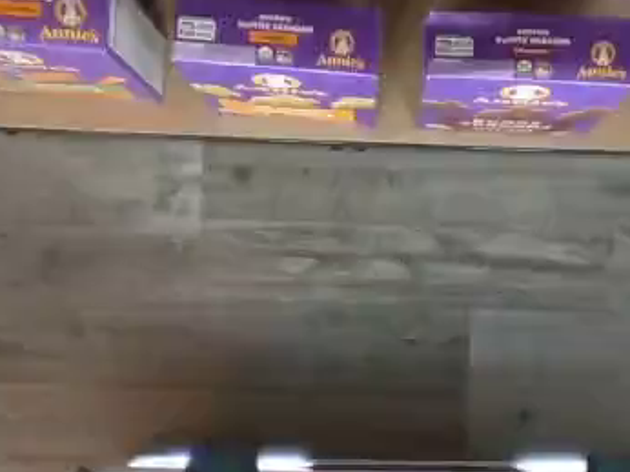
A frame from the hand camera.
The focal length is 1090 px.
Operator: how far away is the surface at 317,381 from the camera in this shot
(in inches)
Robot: about 39.8in
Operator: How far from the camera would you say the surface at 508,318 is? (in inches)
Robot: about 39.6in
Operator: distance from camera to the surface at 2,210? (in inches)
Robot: about 40.9in
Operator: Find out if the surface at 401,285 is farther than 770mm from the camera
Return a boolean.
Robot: true
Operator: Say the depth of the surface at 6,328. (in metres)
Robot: about 1.033m
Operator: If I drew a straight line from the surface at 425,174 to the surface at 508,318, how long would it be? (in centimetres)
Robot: about 15.4cm
